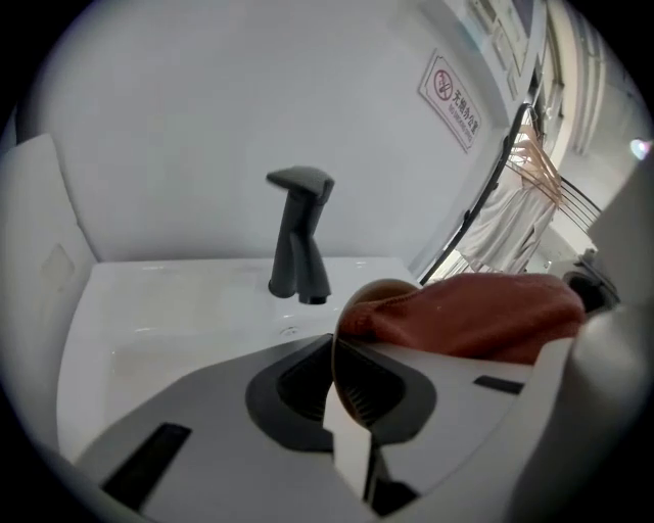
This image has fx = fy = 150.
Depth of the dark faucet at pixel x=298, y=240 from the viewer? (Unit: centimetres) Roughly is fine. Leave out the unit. 15
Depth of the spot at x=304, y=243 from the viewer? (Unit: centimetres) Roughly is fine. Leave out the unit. 15
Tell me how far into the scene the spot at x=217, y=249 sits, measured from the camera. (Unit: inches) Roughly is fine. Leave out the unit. 9
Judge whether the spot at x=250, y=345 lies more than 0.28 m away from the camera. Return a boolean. False
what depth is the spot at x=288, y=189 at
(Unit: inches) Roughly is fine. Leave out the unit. 3
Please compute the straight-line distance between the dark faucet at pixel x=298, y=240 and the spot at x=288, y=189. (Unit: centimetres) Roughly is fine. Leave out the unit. 8
